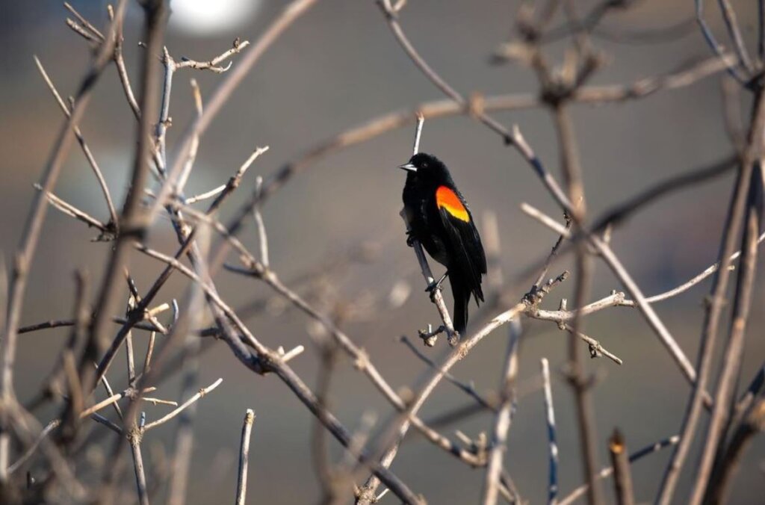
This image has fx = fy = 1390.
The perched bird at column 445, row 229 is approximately 0.07 m in width.
